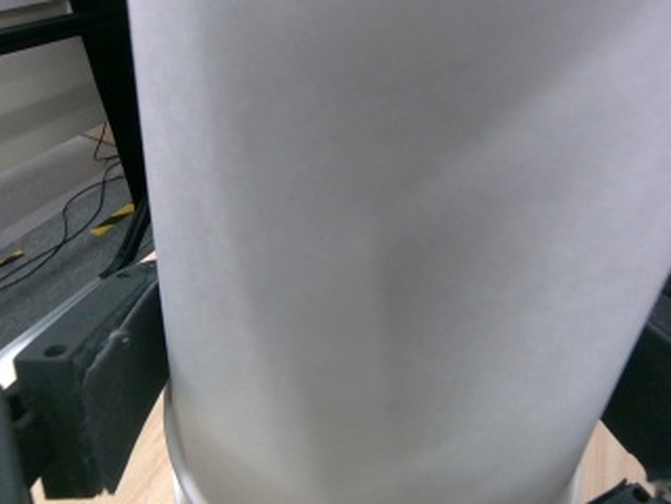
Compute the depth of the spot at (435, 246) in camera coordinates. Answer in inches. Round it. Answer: Its depth is about 2 in.
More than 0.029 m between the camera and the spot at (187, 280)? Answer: Yes.
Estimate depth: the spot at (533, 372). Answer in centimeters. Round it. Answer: Estimated at 6 cm.
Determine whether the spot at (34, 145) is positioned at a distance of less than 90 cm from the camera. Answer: No.
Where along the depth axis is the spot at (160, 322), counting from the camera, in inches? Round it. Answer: About 3 in from the camera.
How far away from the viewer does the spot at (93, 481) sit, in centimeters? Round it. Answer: Looks like 7 cm.
